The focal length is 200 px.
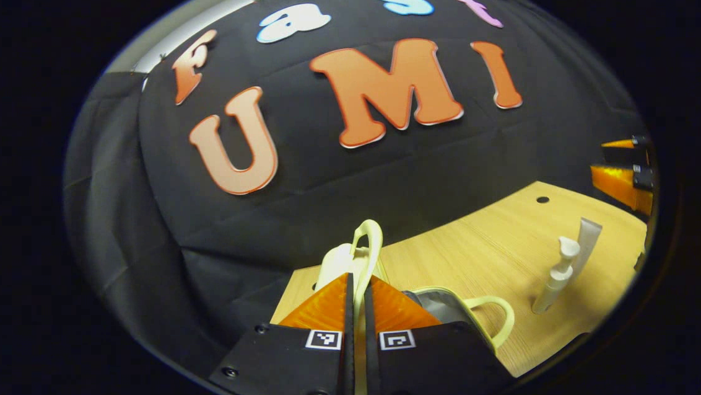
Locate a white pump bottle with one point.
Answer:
(553, 278)

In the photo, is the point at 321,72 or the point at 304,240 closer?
the point at 321,72

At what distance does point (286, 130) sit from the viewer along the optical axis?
0.507m

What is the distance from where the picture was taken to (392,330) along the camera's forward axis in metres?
0.071

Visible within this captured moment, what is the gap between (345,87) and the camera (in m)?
0.455

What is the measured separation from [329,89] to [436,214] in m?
0.564

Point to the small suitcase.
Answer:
[340, 265]

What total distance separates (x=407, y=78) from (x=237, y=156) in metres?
0.563

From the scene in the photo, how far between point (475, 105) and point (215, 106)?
2.685ft

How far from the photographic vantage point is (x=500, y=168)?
56.2cm

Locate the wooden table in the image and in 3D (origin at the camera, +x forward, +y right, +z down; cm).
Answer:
[470, 247], at (53.2, 38.1, 18.2)

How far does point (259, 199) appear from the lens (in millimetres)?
596

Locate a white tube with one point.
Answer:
[584, 240]

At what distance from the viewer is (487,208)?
0.651 m

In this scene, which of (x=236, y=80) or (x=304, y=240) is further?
(x=304, y=240)

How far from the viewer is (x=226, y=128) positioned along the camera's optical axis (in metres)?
0.488

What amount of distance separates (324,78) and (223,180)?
47.3 cm

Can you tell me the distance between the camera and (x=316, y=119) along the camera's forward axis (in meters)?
0.497

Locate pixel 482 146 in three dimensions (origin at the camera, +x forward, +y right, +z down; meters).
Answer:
(0.527, 0.434, -0.192)

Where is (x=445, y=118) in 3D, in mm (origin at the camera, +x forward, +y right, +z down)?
(489, 276, -261)
